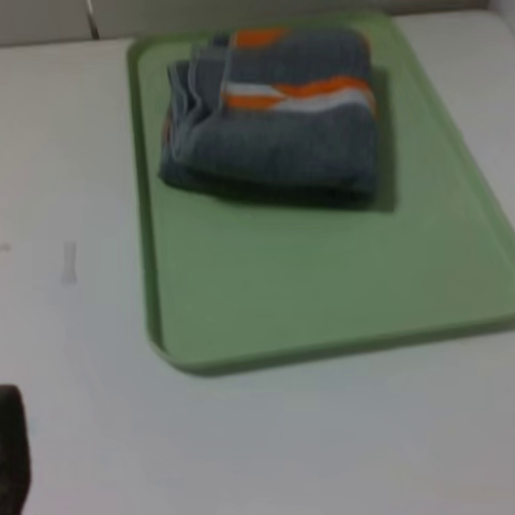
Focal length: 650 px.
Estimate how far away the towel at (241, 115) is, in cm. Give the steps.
Real size ≈ 16.3 cm
Edge pixels: (168, 115), (374, 115)
Apparent size = 374 − 168 = 206 px
Depth = focal length × real size / apparent size = 650 × 16.3 / 206 = 51.4 cm
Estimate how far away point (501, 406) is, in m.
0.400
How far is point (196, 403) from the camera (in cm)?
40.3
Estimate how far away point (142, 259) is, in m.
0.466
